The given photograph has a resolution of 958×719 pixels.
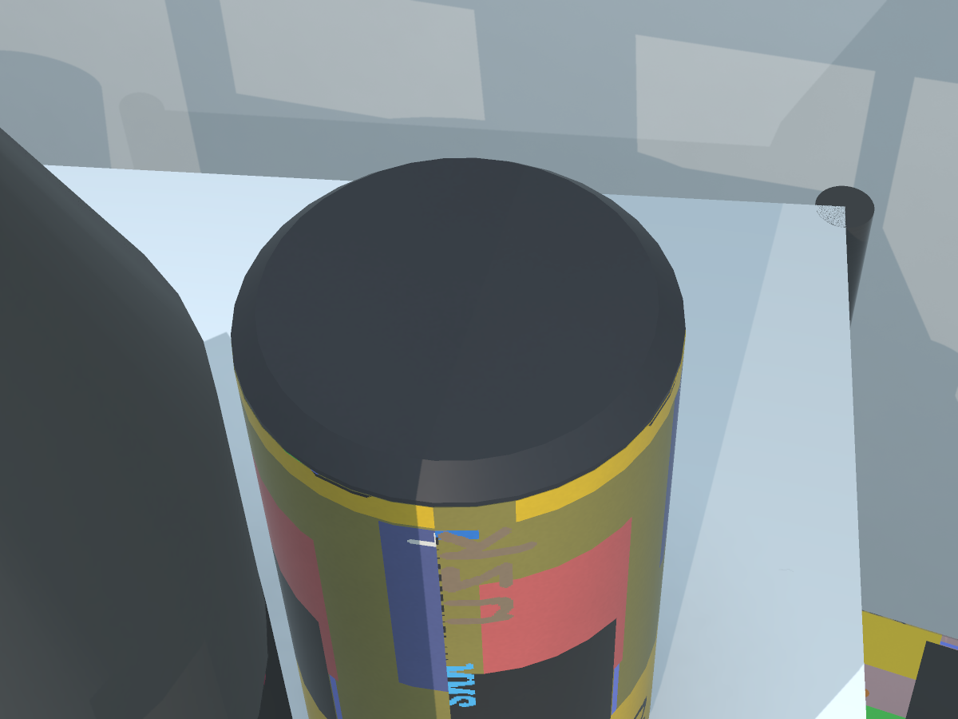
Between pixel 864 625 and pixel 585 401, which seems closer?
pixel 585 401

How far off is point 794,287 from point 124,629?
11.58 inches

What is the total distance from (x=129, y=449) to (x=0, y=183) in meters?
0.02

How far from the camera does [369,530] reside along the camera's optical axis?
0.24 m

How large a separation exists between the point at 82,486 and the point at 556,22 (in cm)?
75.2

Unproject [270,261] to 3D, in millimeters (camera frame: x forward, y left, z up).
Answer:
(259, 31, 14)

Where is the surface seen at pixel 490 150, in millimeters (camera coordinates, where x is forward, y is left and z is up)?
(951, -6, 113)

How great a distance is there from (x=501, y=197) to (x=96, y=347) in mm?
130

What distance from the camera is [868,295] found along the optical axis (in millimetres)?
925

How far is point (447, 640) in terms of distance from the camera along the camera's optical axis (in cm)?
26.2

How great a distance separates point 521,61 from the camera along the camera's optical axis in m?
0.89

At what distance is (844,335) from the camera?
0.41m

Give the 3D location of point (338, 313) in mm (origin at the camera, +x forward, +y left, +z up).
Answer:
(252, 20, 7)

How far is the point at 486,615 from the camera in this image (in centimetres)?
25.7

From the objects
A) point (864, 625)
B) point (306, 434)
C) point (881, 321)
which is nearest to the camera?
point (306, 434)

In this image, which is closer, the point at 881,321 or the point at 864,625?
the point at 864,625

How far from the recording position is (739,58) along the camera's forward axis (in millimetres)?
839

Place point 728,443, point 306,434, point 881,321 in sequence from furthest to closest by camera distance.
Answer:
point 881,321
point 728,443
point 306,434

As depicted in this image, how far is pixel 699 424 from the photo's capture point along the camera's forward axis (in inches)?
15.37

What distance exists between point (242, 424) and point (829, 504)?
0.427ft

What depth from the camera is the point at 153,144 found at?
3.472 ft

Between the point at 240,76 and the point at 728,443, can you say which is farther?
the point at 240,76

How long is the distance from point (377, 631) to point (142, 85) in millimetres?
802
